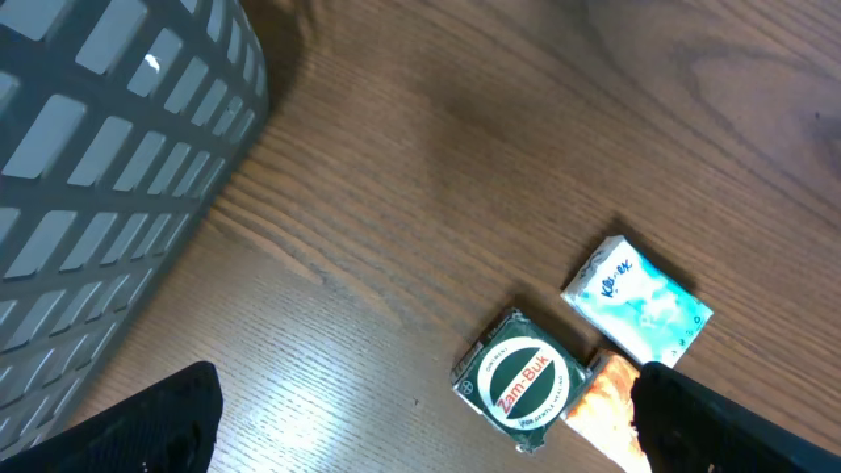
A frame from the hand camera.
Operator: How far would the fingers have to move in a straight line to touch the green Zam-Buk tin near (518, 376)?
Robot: 7.2 inches
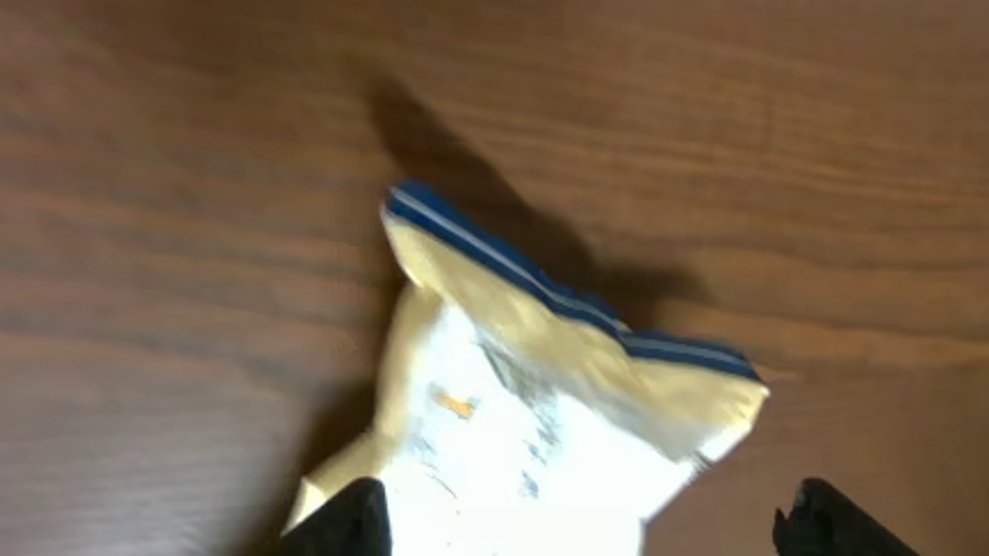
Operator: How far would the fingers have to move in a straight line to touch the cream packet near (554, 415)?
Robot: 3.0 inches
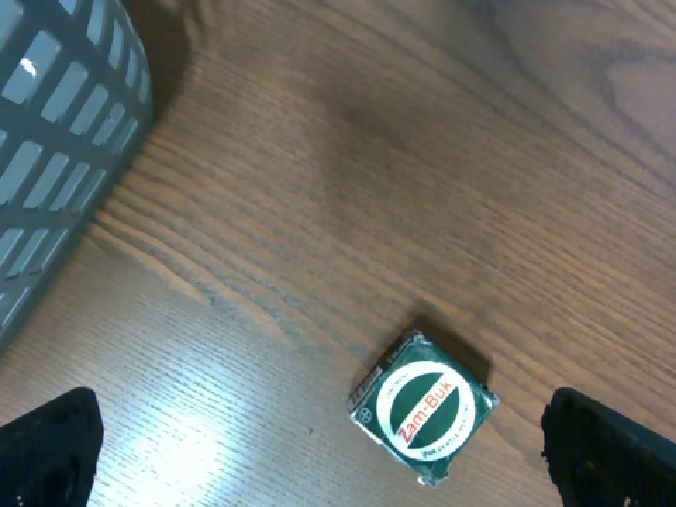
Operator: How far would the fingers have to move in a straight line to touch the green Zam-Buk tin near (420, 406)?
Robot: 7.2 inches
